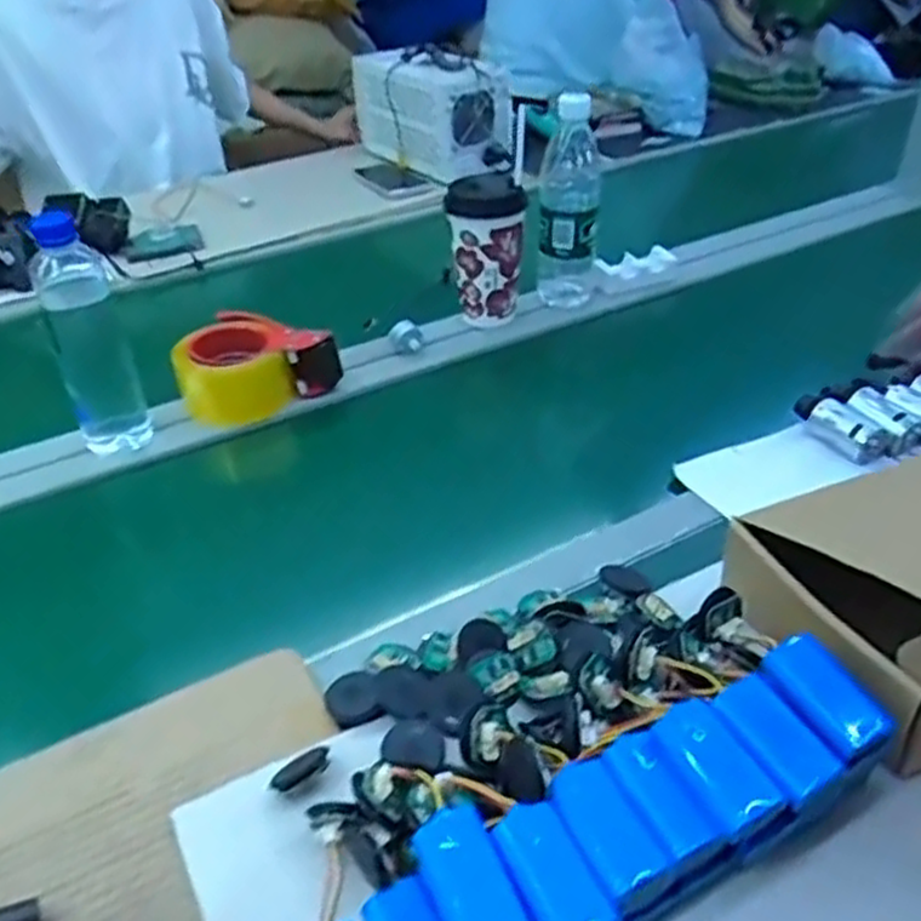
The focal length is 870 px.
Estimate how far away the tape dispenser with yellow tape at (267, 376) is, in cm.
87.0
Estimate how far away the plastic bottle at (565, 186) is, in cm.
93.8
